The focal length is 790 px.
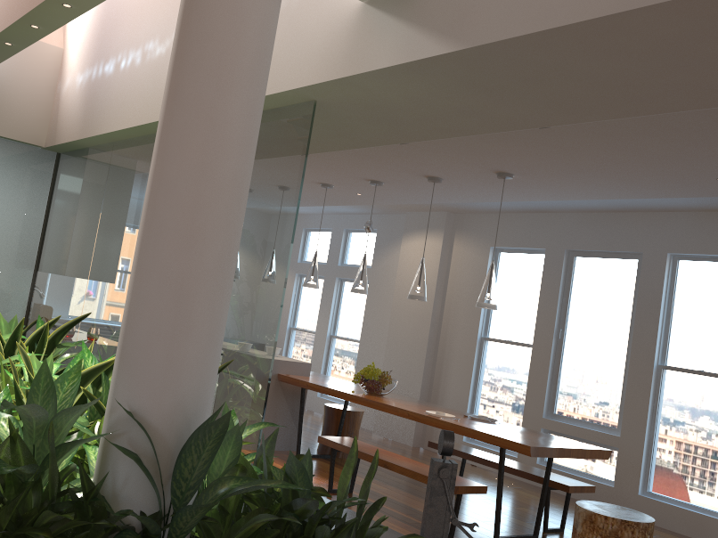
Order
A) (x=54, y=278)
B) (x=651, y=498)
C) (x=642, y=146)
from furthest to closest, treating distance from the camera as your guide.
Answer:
1. (x=651, y=498)
2. (x=54, y=278)
3. (x=642, y=146)

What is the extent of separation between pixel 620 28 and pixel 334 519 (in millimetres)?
1838

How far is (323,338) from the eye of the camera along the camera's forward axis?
1078 cm

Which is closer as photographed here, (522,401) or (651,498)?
(651,498)

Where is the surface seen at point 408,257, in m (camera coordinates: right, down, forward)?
(0.59, -0.14, 9.56)

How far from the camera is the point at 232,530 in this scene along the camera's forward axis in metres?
2.47

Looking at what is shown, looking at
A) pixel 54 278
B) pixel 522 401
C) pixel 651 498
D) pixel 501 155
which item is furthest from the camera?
pixel 522 401

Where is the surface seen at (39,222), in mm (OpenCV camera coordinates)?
(-2590, -378, 6289)

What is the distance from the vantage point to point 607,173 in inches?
208

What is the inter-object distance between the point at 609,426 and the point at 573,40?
18.5 ft

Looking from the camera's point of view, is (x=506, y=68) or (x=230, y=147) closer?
(x=230, y=147)

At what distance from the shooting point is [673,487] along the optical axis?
6.89 metres

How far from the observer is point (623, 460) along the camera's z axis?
7.19 m

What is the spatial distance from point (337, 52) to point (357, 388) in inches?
170

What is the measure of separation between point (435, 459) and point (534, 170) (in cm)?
289

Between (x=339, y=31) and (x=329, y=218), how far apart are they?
7.89m

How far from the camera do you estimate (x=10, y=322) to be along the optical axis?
17.3 ft

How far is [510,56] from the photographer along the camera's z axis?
8.77ft

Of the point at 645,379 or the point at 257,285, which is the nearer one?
the point at 257,285

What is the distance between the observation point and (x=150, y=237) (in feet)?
7.90

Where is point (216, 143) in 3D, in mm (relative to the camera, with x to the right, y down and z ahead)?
(-439, -387, 2414)

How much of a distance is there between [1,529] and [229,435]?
783mm

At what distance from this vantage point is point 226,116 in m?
2.43
